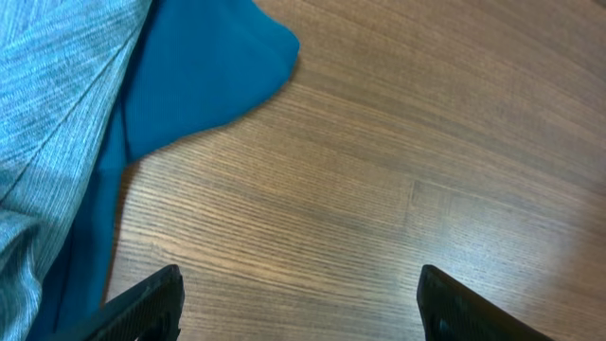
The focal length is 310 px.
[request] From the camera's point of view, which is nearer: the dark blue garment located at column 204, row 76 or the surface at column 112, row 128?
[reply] The surface at column 112, row 128
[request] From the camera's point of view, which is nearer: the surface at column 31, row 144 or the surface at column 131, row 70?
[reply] The surface at column 31, row 144
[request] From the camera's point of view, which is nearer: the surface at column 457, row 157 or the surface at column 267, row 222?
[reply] The surface at column 267, row 222
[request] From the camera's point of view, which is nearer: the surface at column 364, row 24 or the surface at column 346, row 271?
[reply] The surface at column 346, row 271
